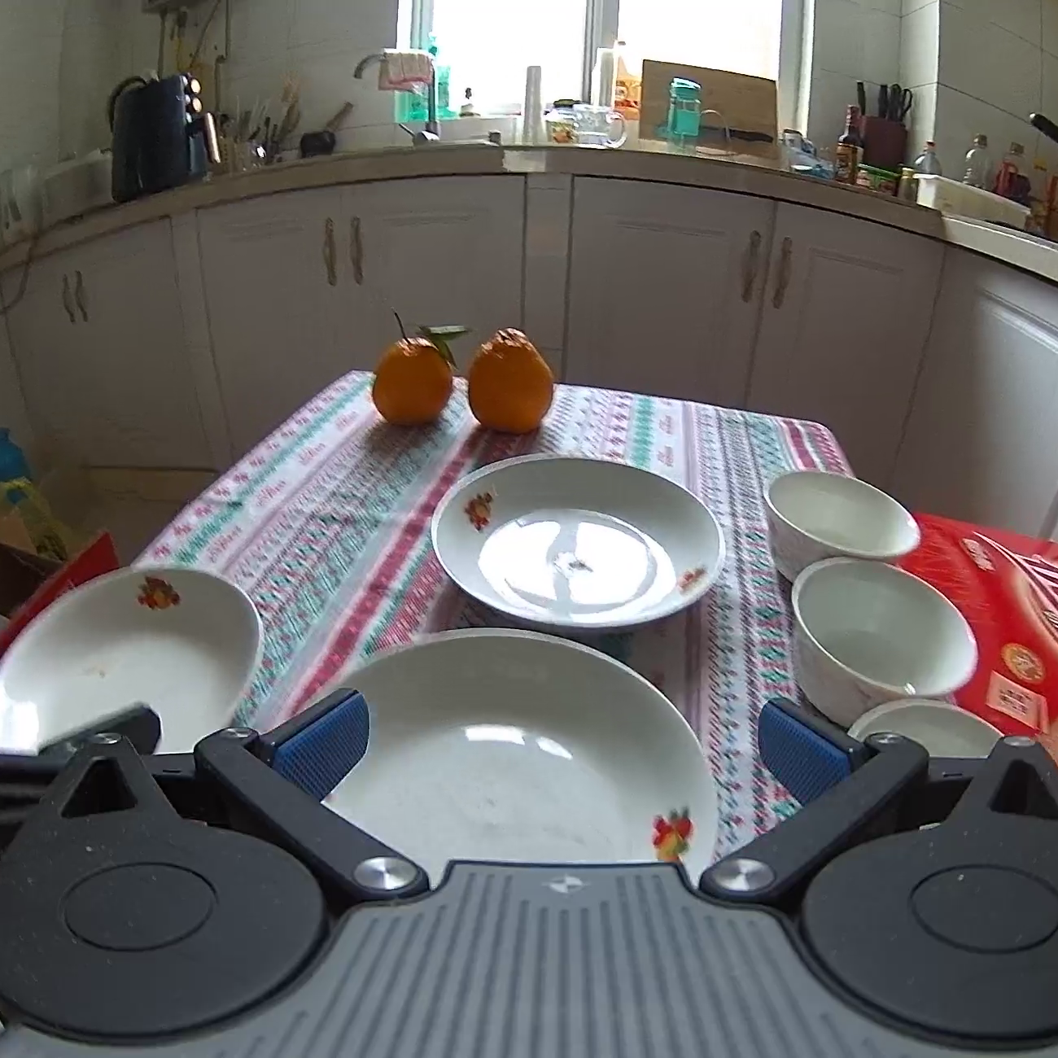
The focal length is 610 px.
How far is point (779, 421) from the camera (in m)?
0.628
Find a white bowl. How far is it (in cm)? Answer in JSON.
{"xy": [819, 512], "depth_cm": 41.9}
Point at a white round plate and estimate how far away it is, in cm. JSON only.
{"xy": [561, 541], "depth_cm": 41.7}
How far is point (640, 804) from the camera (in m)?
0.245
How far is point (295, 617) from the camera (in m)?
0.343
